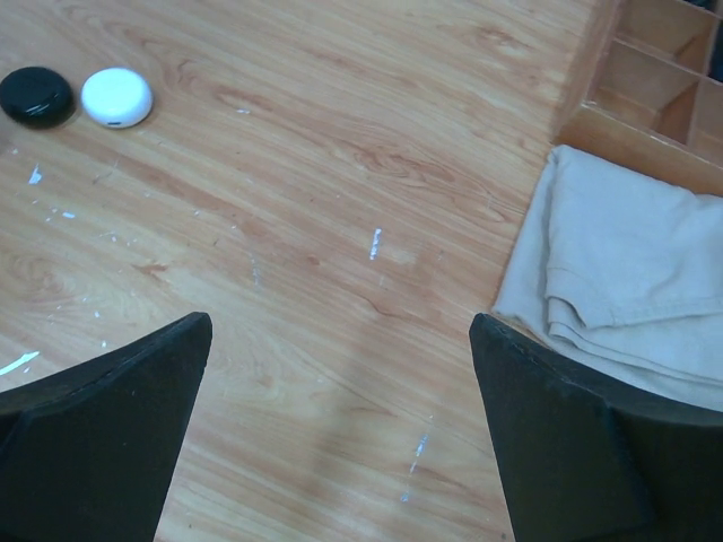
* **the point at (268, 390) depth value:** 28.3 cm
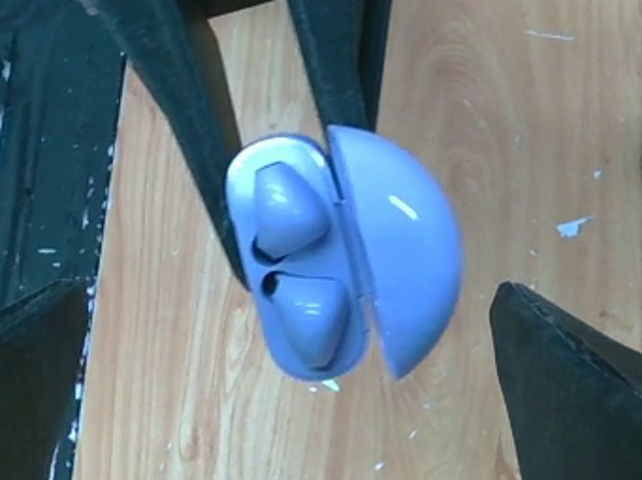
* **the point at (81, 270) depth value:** 36.6 cm
